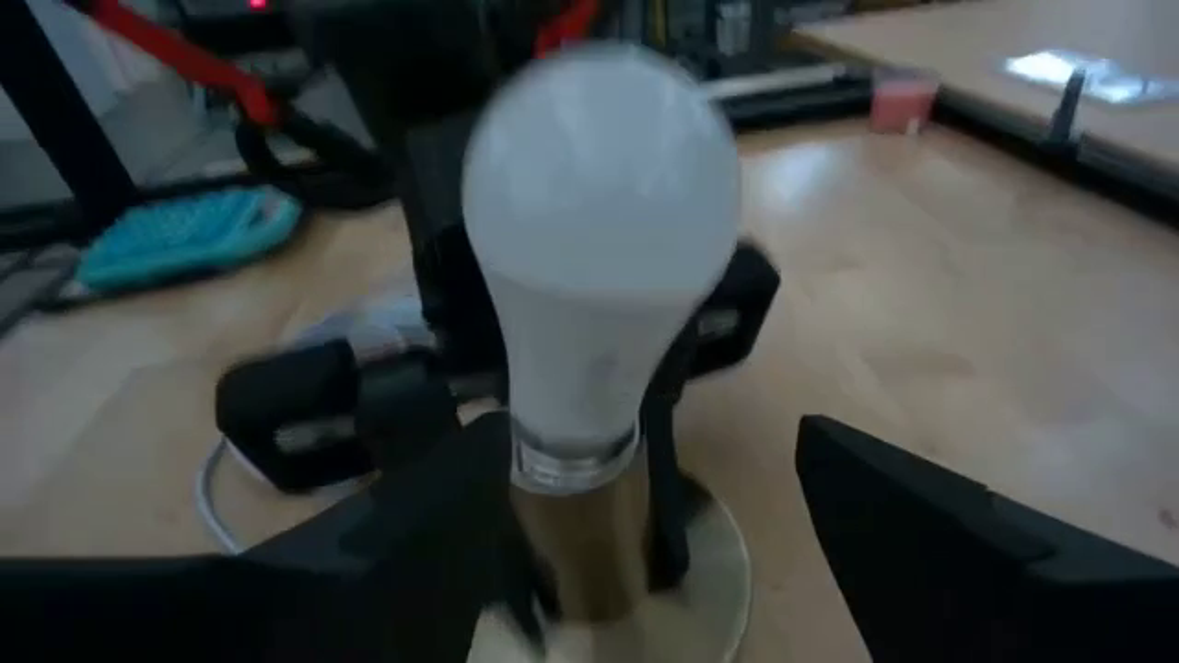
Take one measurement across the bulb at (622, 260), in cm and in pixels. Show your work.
Real size ≈ 4.3 cm
Opposite edges: (489, 286), (735, 238)
Size in the image = √((735 - 489)² + (286 - 238)²) = 251 px
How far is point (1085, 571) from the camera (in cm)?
5.5
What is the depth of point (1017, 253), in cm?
33.7
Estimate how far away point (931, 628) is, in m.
0.070
